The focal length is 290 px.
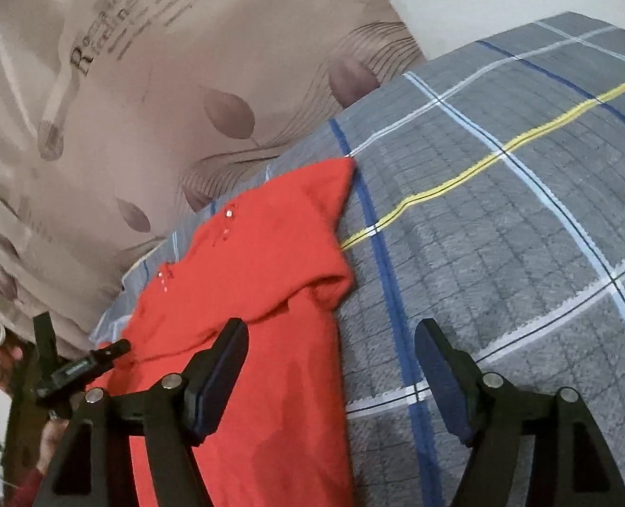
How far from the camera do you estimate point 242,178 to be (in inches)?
15.68

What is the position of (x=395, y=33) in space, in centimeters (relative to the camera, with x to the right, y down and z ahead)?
(9.0, -25.1, 25.1)

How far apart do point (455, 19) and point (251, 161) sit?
0.33m

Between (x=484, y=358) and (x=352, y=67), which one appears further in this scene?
(x=352, y=67)

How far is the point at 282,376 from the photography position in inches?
6.06

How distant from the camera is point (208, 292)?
258 millimetres

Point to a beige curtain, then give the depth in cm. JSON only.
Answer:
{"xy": [167, 69], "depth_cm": 25.4}

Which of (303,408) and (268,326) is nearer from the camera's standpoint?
(303,408)

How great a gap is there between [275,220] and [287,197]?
0.89 inches

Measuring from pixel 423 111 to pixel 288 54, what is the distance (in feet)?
0.54

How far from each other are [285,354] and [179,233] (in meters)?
0.36

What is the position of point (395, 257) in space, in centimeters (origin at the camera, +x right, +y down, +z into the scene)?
(4.8, 0.2, 16.3)

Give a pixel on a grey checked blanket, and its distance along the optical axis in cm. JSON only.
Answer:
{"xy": [544, 233], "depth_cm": 10.7}

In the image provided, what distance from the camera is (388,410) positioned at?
0.11 m

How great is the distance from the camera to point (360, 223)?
202 millimetres

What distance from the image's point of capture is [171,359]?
0.25 metres

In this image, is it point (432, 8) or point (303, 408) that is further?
point (432, 8)

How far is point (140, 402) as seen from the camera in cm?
6.7

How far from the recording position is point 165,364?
252 millimetres

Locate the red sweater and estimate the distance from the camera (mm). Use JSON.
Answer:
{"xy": [257, 304], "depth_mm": 197}
